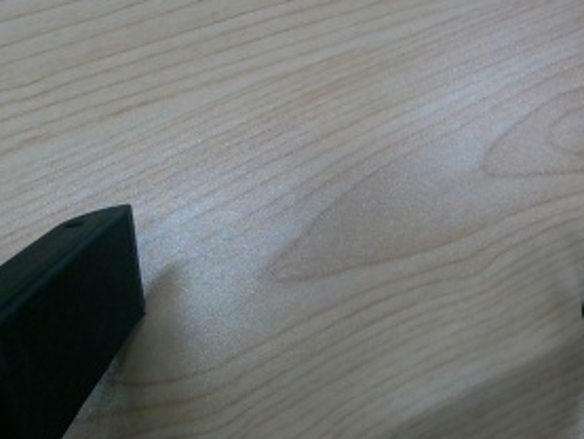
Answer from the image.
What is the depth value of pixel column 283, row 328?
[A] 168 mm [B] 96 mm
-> B
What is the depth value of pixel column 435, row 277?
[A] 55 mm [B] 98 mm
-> B
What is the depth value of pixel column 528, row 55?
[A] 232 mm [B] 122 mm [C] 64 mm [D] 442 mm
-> B
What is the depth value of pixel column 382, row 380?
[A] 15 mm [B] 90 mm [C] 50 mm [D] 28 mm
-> B
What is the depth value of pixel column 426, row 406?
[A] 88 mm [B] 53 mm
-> A
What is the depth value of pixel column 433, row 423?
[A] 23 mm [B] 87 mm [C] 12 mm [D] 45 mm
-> B
